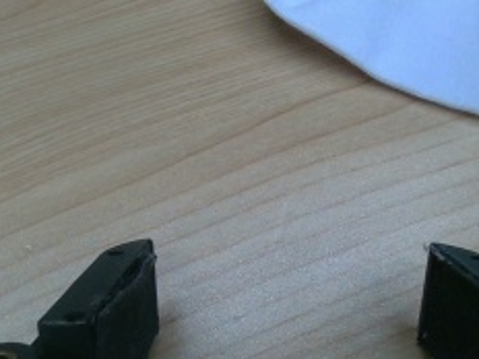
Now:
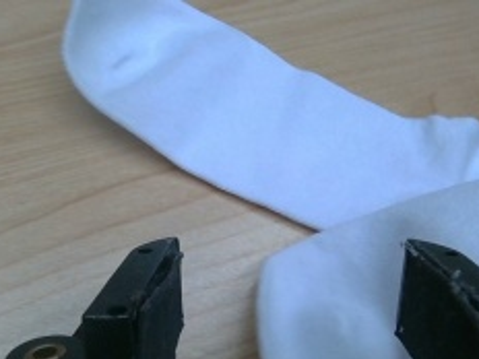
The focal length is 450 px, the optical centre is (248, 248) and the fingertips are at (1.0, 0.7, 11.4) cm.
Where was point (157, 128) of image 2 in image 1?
[350, 37]
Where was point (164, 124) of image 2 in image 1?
[355, 32]
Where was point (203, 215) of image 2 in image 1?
[405, 125]
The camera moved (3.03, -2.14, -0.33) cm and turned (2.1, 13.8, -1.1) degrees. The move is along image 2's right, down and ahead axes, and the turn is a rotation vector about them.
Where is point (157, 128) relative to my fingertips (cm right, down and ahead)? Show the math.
Same point in image 1: (350, 37)
Lens distortion: small
Corrected for the turn = (350, 37) rotated by (-2.1, -13.8, 1.1) degrees = (243, 63)
Disparity in x = 243 - 157 = 86 px
Pixels from centre = 243 - 248 = -5 px
Depth = (focal length * move right - pixels from centre * move ahead) / disparity = (450 * 3.03 - (-5) * (-0.33)) / 86 = (1363.5 - 1.65) / 86 = 1361.85 / 86 = 15.8 cm
Right of the camera = (x - centre x) * depth / focal length = (157 - 248) * 15.8 / 450 = -3.2 cm
Down from the camera = (y - centre y) * depth / focal length = (128 - 248) * 15.8 / 450 = -4.2 cm
From the fingertips = (right, down, depth) - fingertips = (-3.2, -4.2, 15.8) - (1.0, 0.7, 11.4) = (-4.2, -4.9, 4.4) cm
Would the fingertips close on that exact spot? no
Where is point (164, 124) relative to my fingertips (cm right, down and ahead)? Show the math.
Same point in image 1: (355, 32)
Lens distortion: small
Corrected for the turn = (355, 32) rotated by (-2.1, -13.8, 1.1) degrees = (248, 59)
Disparity in x = 248 - 164 = 84 px
Pixels from centre = 248 - 248 = 0 px
Depth = (focal length * move right - pixels from centre * move ahead) / disparity = (450 * 3.03 - 0 * (-0.33)) / 84 = (1363.5 - 0) / 84 = 1363.5 / 84 = 16.2 cm
Right of the camera = (x - centre x) * depth / focal length = (164 - 248) * 16.2 / 450 = -3.0 cm
Down from the camera = (y - centre y) * depth / focal length = (124 - 248) * 16.2 / 450 = -4.5 cm
From the fingertips = (right, down, depth) - fingertips = (-3.0, -4.5, 16.2) - (1.0, 0.7, 11.4) = (-4.0, -5.2, 4.8) cm
Would the fingertips close on that exact spot? no
